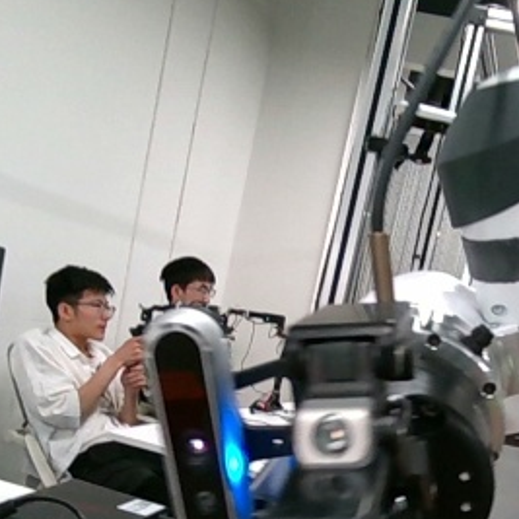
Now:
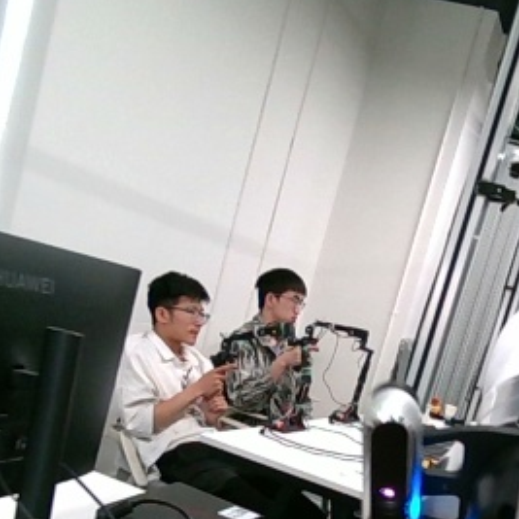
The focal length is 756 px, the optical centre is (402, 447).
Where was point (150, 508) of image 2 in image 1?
[37, 506]
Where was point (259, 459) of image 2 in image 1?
hidden
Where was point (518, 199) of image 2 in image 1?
[410, 154]
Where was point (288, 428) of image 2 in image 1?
hidden
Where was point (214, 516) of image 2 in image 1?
[113, 510]
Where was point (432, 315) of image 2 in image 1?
[331, 282]
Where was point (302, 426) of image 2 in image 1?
hidden
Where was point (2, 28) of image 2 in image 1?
out of view
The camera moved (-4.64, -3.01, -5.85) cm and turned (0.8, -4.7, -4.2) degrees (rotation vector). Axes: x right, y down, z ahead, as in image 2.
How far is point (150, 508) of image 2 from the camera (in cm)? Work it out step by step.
In image 1: (37, 506)
Lens distortion: small
Corrected for the turn = (37, 506) rotated by (-0.8, 4.7, 4.2) degrees = (107, 491)
Parallax in x = 107 − 150 = -43 px
Pixels from centre = 107 − 402 = -295 px
Depth = (focal length × move right − pixels from centre × move ahead) ÷ parallax = (756 × (-4.64) − (-295) × (-5.85)) ÷ (-43) = (-3507.84 − 1725.75) ÷ (-43) = -5233.59 ÷ (-43) = 121.7 cm
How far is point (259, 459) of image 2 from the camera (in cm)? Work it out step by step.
In image 1: hidden, so can't triangulate
Depth ≈ 211.1 cm
